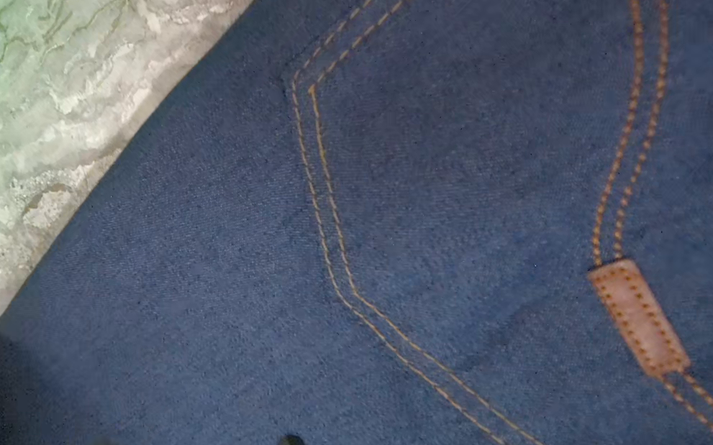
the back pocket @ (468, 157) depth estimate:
15.6 centimetres
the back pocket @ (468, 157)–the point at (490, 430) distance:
7.6 centimetres
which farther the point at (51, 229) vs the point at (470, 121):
the point at (51, 229)
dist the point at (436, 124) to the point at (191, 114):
8.5 centimetres
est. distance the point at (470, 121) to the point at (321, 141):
4.3 centimetres
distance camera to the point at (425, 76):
15.5 centimetres
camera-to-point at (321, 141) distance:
16.4 centimetres
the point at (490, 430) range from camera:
16.7 centimetres
